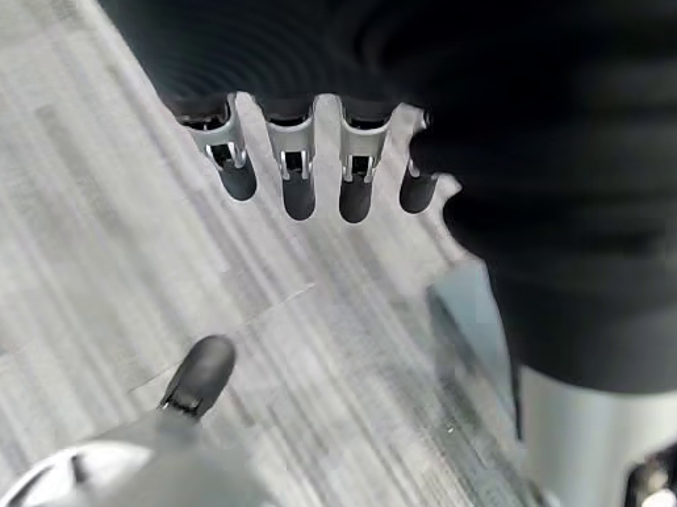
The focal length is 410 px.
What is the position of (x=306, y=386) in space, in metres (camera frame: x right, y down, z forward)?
(-0.046, 0.195, 0.596)

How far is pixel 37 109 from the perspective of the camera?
23.30 inches

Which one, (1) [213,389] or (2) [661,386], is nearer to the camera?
(2) [661,386]

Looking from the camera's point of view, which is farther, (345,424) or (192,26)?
(345,424)

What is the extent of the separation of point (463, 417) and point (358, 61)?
25.65 inches

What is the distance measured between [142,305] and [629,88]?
62.1 cm

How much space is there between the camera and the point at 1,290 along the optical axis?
555 mm

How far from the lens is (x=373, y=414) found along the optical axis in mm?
604

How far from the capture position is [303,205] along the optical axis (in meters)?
0.19

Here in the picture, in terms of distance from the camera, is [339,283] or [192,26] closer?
[192,26]

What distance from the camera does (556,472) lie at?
0.08m

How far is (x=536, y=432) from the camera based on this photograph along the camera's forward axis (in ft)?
0.28

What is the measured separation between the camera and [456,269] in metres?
0.66

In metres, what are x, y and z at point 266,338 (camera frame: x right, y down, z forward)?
(-0.105, 0.124, 0.597)

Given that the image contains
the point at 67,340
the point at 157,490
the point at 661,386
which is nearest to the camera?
the point at 661,386

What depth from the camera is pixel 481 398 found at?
63.3cm

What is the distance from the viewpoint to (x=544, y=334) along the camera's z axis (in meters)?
0.07

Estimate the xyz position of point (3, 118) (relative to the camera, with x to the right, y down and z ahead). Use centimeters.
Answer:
(-47.1, -18.9, 58.3)

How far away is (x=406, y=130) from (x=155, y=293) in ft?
1.51

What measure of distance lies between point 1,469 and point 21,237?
0.30 metres

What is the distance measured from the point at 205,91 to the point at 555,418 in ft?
0.32

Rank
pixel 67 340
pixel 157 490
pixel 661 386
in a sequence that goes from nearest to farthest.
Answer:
pixel 661 386
pixel 157 490
pixel 67 340

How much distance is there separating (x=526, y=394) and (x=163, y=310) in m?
0.57
